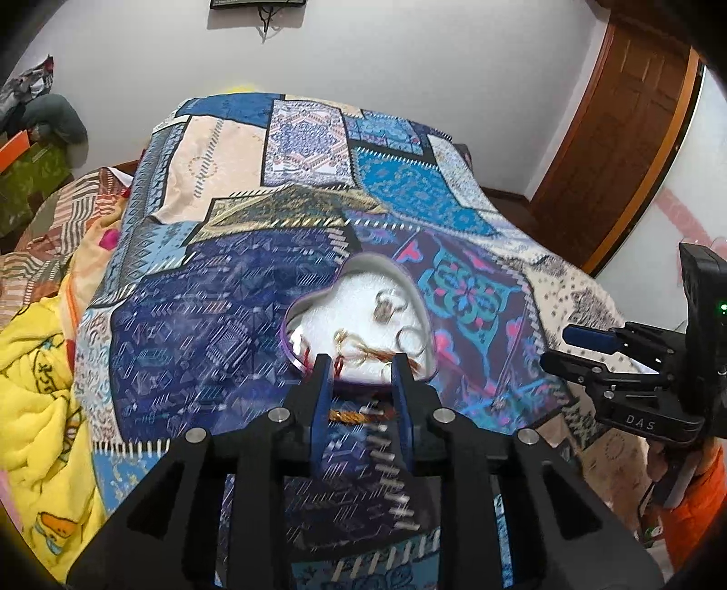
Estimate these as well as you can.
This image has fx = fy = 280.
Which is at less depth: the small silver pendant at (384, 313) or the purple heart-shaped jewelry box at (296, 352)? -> the purple heart-shaped jewelry box
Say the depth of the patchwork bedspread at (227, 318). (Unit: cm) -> 17.5cm
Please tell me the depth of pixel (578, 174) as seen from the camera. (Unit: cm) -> 139.4cm
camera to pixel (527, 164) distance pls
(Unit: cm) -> 170.1cm
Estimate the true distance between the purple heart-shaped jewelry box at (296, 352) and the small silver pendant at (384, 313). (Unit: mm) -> 67mm
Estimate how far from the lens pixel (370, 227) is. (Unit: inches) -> 10.6in
